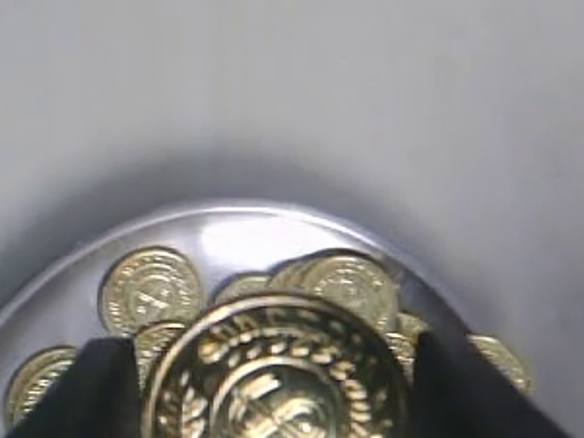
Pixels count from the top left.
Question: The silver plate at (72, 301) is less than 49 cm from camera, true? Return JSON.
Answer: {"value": true}

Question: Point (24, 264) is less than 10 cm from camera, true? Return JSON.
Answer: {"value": false}

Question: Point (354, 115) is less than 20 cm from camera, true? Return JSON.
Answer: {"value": false}

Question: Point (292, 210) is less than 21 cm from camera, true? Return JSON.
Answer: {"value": false}

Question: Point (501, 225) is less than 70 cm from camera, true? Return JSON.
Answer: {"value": true}

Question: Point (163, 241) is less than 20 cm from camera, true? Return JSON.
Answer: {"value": false}

